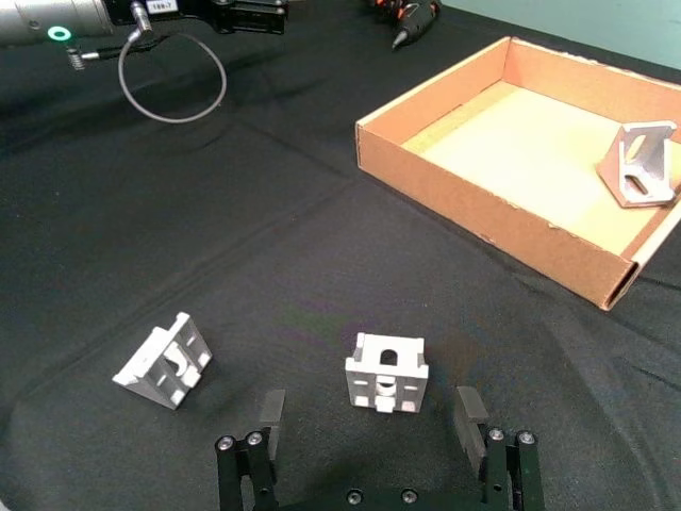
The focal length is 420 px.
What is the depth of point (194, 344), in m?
0.207
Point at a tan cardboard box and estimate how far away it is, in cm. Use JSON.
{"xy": [497, 143], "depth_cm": 34.6}
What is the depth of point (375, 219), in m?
0.293
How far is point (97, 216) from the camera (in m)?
0.314
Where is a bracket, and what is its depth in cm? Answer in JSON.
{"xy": [634, 169], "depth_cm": 30.1}
